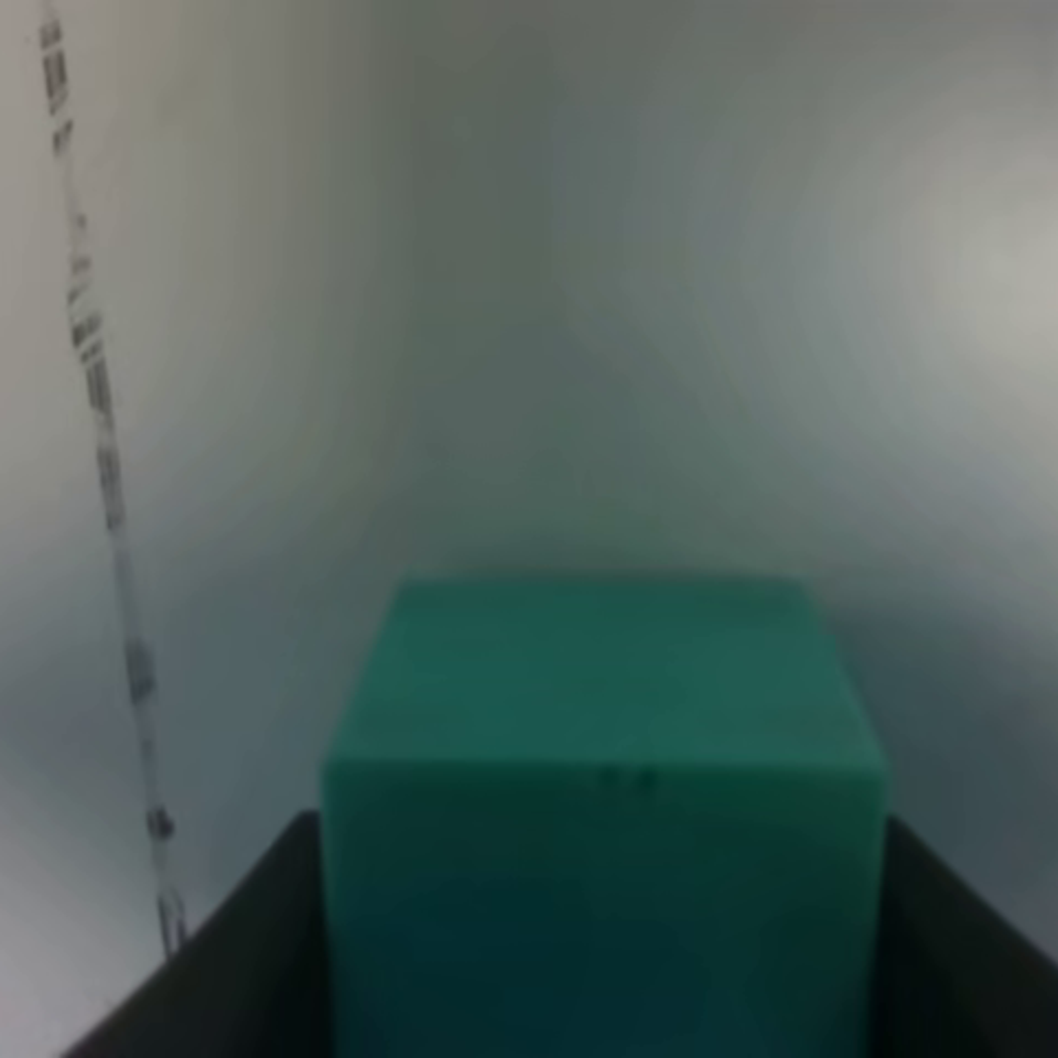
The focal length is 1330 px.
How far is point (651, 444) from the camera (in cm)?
13.3
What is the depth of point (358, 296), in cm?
13.3
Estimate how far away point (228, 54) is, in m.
0.129
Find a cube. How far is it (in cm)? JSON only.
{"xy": [602, 805], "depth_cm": 9.9}
